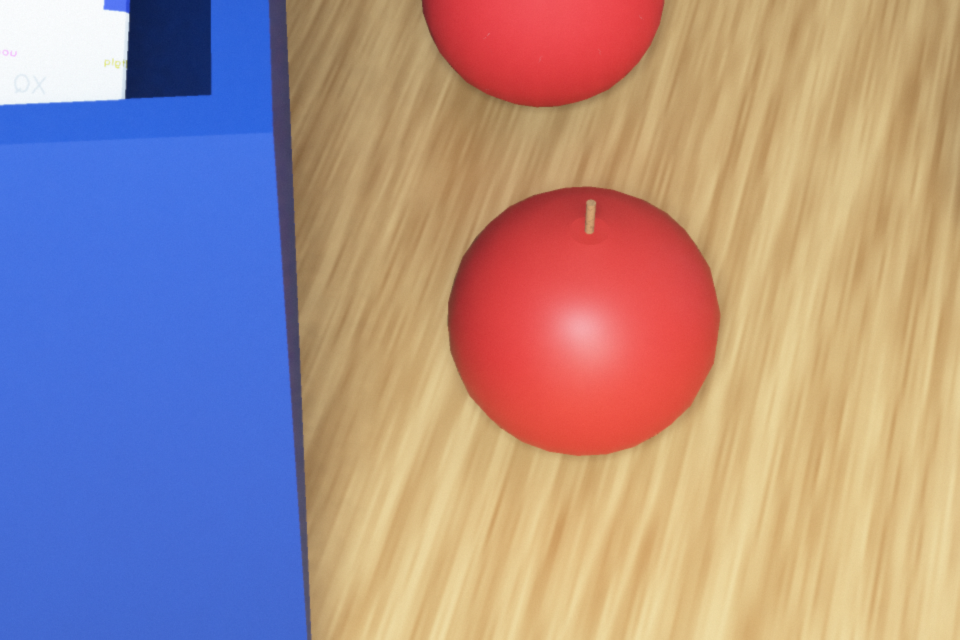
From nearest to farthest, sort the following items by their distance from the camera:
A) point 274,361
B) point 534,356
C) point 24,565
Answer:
point 274,361, point 24,565, point 534,356

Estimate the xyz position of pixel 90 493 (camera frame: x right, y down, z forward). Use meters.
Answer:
(-0.082, 0.036, 0.488)

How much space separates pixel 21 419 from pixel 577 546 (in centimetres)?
20.7

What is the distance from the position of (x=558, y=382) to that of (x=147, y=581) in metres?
0.143

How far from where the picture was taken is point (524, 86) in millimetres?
726

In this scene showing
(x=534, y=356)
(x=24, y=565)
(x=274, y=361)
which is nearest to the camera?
(x=274, y=361)

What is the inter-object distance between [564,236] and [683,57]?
177mm

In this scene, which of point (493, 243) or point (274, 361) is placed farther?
point (493, 243)

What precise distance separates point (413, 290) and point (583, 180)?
0.072 meters

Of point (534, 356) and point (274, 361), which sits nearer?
point (274, 361)

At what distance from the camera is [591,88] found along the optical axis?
28.78 inches

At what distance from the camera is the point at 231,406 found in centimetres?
47.2

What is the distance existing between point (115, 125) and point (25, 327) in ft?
0.172

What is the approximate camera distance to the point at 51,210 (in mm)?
429

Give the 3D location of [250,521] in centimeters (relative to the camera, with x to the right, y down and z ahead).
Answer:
(-4.9, 4.3, 49.9)

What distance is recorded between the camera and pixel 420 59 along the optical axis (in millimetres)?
774

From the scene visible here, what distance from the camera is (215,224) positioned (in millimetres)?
435

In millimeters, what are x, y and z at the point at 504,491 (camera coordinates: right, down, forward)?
(7, 48, 647)

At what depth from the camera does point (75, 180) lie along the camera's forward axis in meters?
0.424

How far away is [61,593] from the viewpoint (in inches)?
20.15

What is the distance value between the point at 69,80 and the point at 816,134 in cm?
34.3

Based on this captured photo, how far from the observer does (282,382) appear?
468 millimetres

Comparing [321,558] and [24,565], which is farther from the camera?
[321,558]
